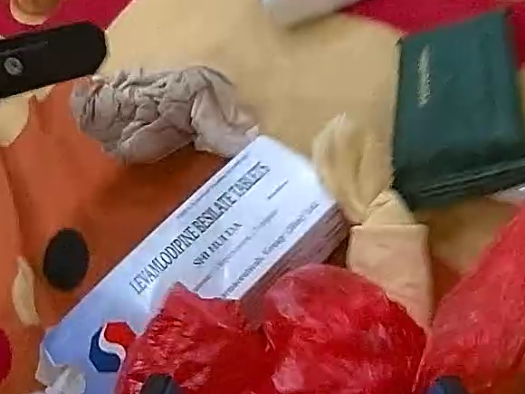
(1) Does the crumpled red plastic bag or the beige paper sit farther from the camera? Answer in JSON.
Solution: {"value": "beige paper"}
(2) Tell me the width of the beige paper in the real world. (in centimeters) No need to be exact. Answer in JSON.
Solution: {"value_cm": 4}
